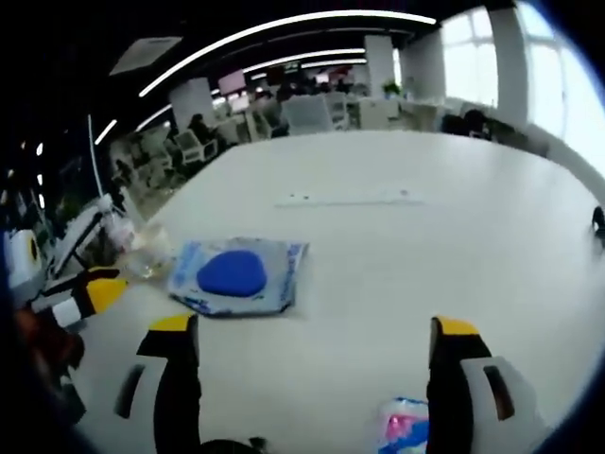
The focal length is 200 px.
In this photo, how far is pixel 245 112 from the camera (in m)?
2.99

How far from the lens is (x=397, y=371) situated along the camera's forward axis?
14.4 centimetres

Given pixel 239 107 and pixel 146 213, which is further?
pixel 239 107

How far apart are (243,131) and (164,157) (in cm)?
159.6

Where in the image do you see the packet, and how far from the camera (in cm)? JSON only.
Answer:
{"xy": [238, 274], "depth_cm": 25.3}

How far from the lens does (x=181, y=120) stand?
3.54 metres

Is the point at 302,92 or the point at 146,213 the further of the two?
the point at 146,213

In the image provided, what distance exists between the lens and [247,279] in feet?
0.81

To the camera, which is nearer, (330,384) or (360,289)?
(330,384)

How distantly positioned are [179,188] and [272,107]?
80.87 inches

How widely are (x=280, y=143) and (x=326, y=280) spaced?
2.372 ft

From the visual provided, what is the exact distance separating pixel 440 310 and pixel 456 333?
0.460ft

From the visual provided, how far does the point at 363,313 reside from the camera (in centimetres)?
20.2

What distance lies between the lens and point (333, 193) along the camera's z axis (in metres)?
0.40

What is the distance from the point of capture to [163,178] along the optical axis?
3.19m

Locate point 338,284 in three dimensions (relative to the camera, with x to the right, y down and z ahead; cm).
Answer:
(3.3, 6.6, 23.8)

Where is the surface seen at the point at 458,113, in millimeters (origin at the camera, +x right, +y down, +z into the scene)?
(2093, -1668, 1931)

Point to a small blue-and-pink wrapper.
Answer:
(403, 426)

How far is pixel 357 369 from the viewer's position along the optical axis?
0.15 metres
